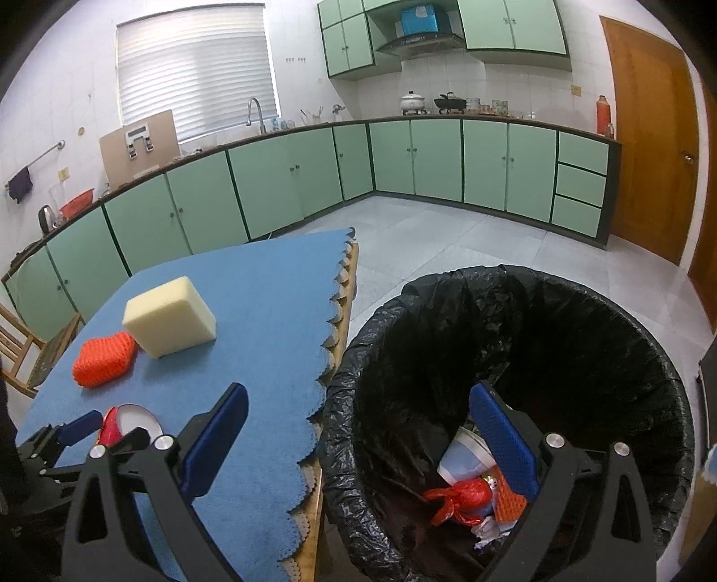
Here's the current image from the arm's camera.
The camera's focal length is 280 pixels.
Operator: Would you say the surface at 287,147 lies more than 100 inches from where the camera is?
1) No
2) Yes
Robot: 1)
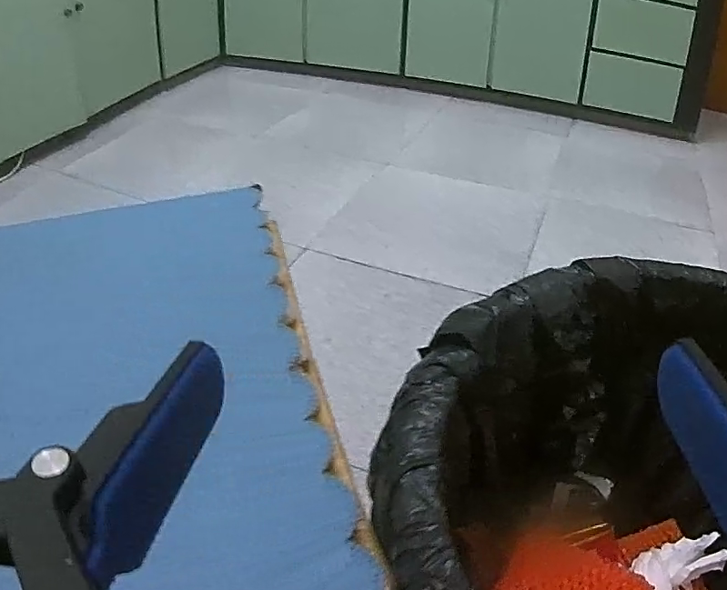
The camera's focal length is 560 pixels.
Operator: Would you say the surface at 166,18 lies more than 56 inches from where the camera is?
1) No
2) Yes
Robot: 2)
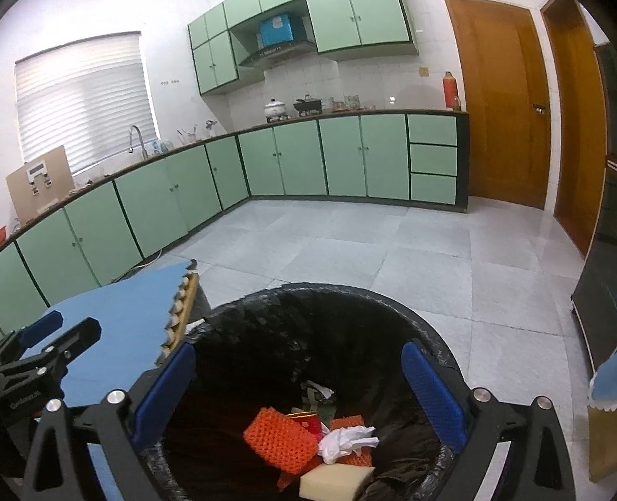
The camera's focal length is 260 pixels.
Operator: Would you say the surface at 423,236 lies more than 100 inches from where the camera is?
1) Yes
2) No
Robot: 2)
